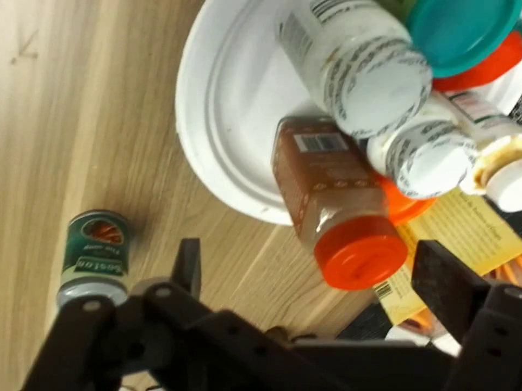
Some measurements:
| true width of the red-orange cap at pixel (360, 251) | 0.040 metres. |
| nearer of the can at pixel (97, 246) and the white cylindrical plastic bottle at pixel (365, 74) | The white cylindrical plastic bottle. |
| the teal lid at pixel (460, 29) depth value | 0.178 metres. |
